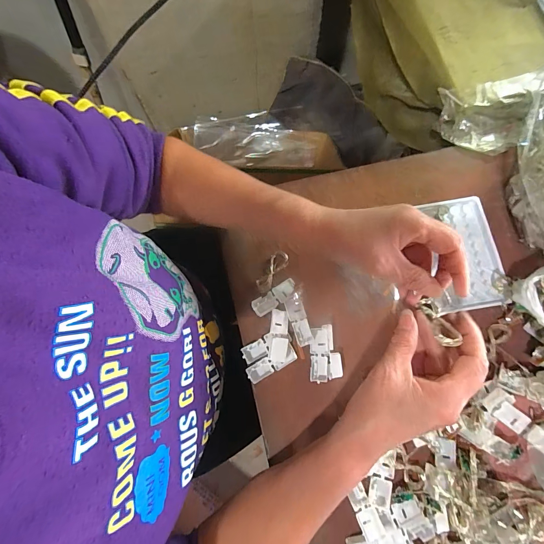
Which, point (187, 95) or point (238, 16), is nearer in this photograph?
point (238, 16)

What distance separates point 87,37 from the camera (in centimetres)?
69.2

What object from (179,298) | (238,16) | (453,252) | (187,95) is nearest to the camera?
(453,252)

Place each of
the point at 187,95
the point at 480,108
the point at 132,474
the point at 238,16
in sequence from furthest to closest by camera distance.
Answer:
the point at 187,95
the point at 238,16
the point at 480,108
the point at 132,474

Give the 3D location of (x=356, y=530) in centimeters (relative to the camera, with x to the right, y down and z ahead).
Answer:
(8.3, 25.3, 31.0)

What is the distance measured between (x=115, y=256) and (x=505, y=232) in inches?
17.21

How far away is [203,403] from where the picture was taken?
303mm

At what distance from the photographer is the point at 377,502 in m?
0.313

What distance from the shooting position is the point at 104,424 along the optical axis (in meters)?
0.201

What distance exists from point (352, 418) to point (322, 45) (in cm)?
124.0

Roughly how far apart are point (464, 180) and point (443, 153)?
0.044 meters

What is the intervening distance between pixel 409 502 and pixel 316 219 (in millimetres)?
293

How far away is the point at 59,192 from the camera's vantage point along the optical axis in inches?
7.84

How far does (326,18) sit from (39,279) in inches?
46.21

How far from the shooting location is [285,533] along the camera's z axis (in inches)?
10.16

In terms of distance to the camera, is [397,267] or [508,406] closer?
[397,267]

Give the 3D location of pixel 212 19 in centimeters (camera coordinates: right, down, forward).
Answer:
(-12.5, -53.5, 67.2)

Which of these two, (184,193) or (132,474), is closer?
(132,474)

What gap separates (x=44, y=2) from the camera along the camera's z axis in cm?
65.0

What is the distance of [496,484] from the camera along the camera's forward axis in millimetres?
304

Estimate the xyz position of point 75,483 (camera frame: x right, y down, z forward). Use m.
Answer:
(-0.108, 0.116, 0.174)

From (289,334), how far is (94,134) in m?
0.258

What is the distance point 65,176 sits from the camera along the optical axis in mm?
208
